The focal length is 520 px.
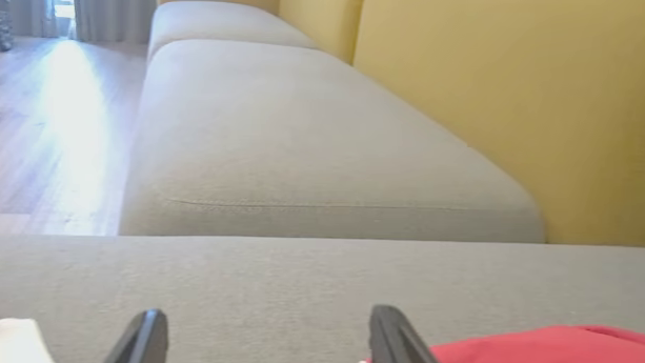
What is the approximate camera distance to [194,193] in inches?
24.04

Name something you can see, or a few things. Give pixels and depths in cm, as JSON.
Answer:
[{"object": "yellow backrest", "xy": [601, 78], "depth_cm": 73.7}]

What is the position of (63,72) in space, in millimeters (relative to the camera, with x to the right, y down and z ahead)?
(-1298, -554, 2586)

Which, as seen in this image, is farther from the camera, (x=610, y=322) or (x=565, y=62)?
(x=565, y=62)

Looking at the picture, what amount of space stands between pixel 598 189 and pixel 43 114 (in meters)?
1.895

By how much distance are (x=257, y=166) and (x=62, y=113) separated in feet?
5.317

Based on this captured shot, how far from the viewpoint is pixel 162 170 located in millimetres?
649

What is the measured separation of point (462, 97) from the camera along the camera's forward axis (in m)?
1.051

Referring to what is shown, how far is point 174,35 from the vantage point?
1.732 meters

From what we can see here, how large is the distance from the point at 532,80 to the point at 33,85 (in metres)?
2.178

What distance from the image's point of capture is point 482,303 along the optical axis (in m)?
0.379

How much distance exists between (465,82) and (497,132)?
0.532ft

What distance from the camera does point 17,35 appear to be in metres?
3.326

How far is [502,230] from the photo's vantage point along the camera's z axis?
717 millimetres

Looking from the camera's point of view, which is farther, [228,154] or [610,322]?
[228,154]

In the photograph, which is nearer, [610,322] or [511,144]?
[610,322]

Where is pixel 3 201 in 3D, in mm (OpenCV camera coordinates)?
(-810, 42, 1239)

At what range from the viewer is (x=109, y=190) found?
4.555ft
